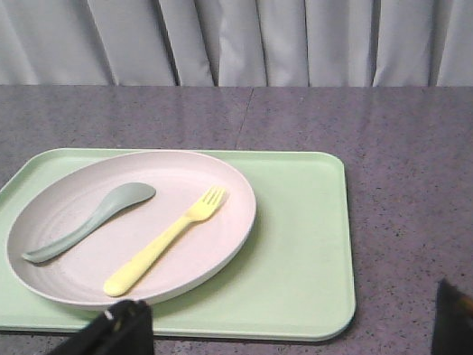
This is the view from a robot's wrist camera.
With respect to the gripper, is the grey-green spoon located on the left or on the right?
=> left
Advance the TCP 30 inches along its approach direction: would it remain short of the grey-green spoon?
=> no
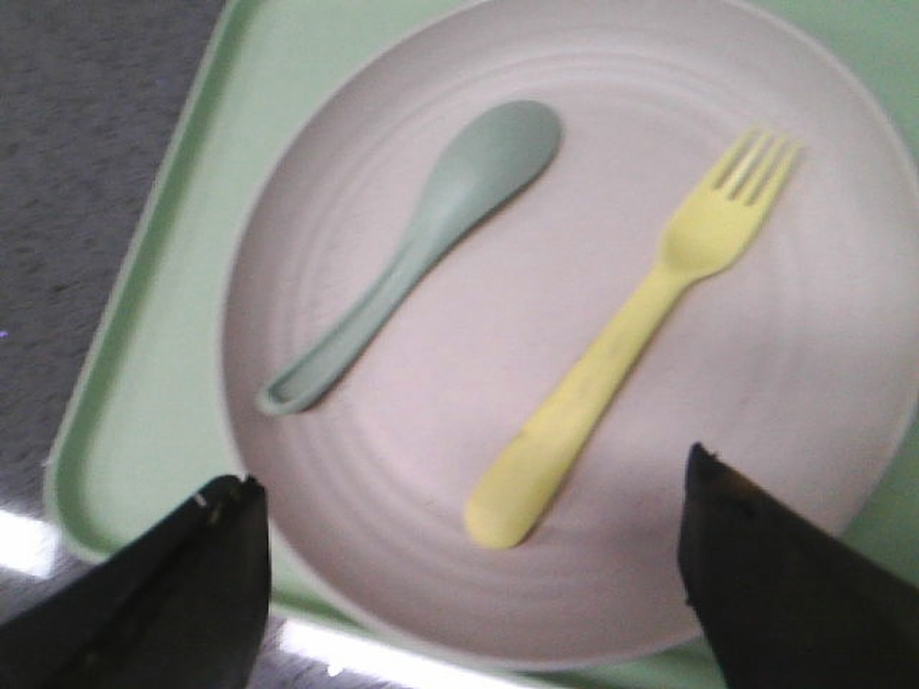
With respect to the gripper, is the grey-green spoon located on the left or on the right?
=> right
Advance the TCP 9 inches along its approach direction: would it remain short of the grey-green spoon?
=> no
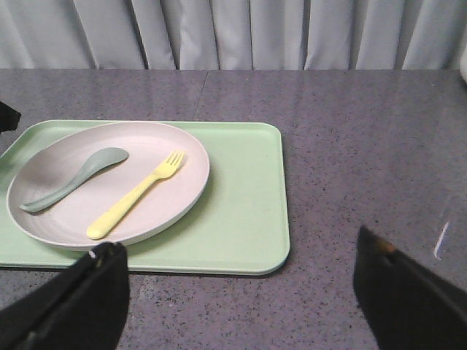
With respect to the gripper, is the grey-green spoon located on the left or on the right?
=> left
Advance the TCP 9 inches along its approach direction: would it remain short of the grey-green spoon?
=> yes
